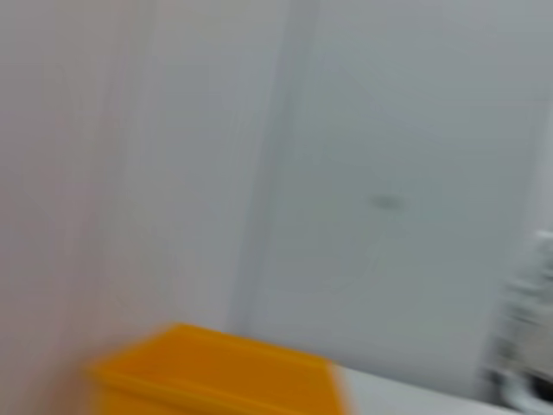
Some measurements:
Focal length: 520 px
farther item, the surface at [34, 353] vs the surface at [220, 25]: surface at [220, 25]
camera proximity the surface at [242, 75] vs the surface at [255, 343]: surface at [255, 343]
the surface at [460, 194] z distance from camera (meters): 0.753
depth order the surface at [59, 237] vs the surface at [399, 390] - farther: surface at [399, 390]
